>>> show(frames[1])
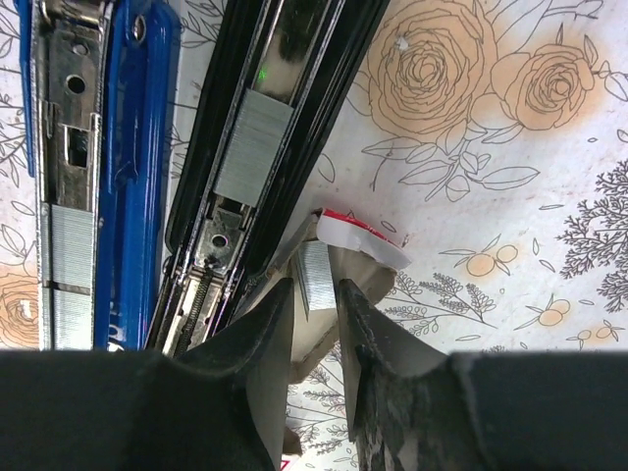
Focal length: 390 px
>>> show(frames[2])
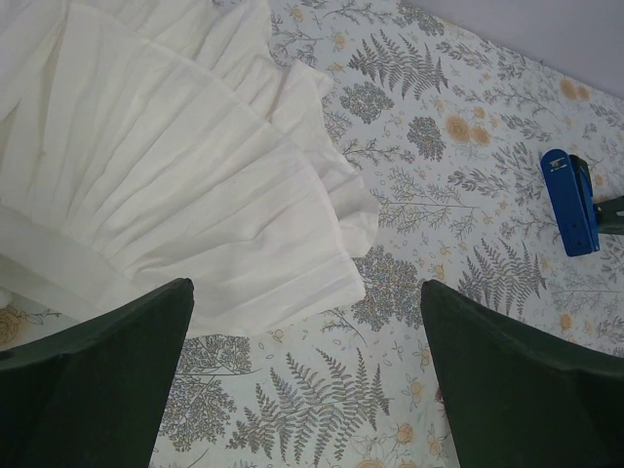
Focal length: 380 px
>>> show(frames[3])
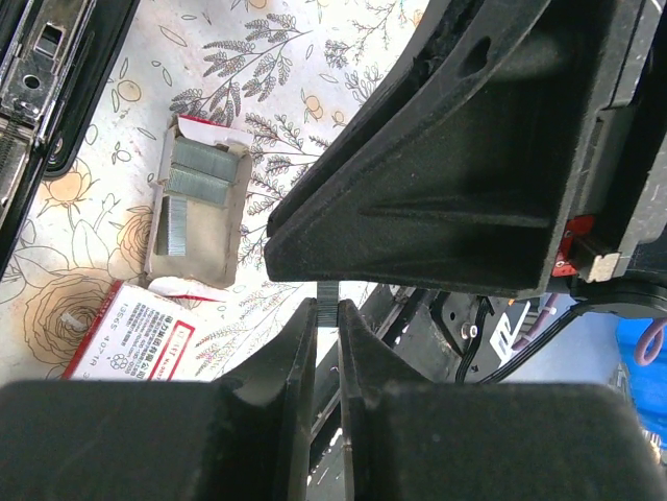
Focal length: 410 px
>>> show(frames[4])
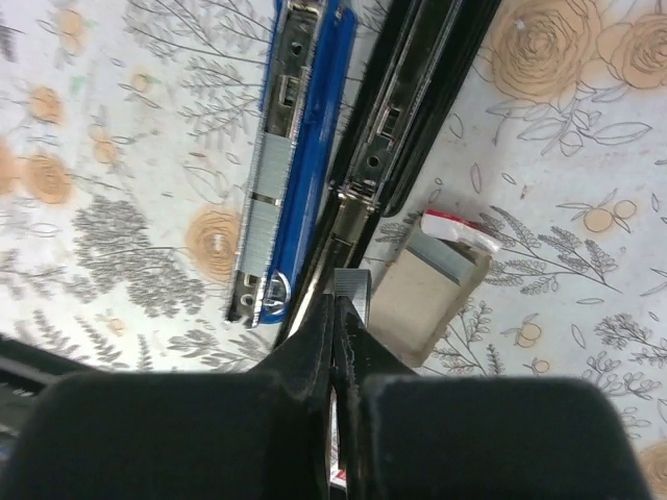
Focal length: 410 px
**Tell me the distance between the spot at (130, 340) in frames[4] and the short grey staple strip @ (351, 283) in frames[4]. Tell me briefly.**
It's about 17.2 cm.

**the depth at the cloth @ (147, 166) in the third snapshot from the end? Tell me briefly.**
30.1 cm.

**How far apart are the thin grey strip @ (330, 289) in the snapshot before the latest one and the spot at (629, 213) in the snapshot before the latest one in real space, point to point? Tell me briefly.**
I'd say 9.0 cm.

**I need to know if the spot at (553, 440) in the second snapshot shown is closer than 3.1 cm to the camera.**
nope

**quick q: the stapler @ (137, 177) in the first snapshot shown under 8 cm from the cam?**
nope

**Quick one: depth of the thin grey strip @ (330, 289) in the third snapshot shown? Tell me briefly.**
It's about 14.4 cm away.

